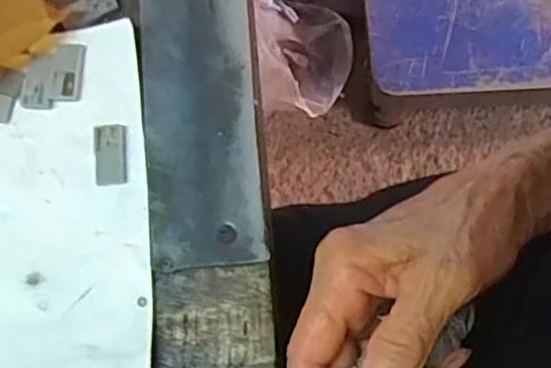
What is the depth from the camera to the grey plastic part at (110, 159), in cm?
31.1
